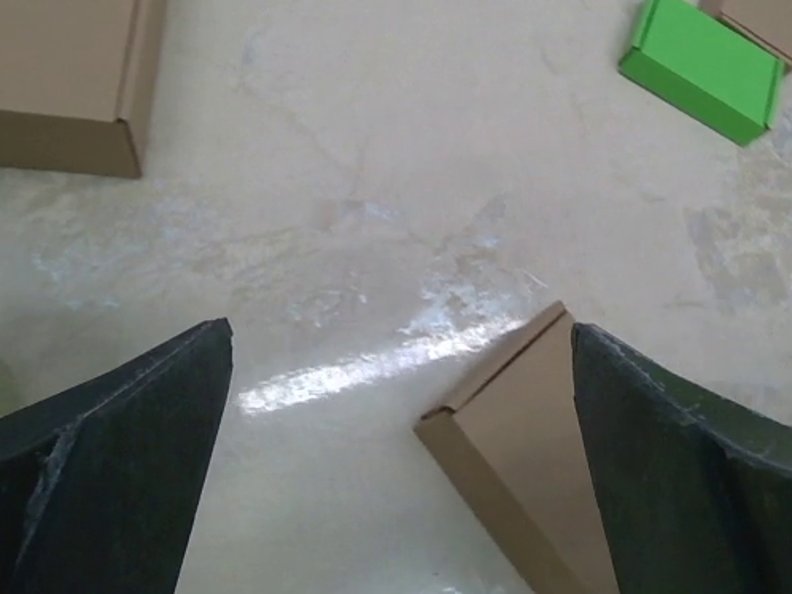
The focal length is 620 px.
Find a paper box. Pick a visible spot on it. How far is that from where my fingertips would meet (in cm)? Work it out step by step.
Where the fingertips would meet: at (398, 335), depth: about 14.8 cm
Paper box: at (714, 75), depth: about 48.9 cm
Ahead = object depth - fingertip depth = 48.9 - 14.8 = 34.1 cm
Right of the fingertips: about 23.2 cm
Down from the fingertips: about -14.9 cm
Total distance = sqrt(ahead^2 + right^2 + down^2) = sqrt(34.1^2 + 23.2^2 + (-14.9)^2) = 43.9 cm
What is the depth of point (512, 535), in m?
0.318
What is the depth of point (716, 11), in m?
0.522
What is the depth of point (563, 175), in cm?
44.0
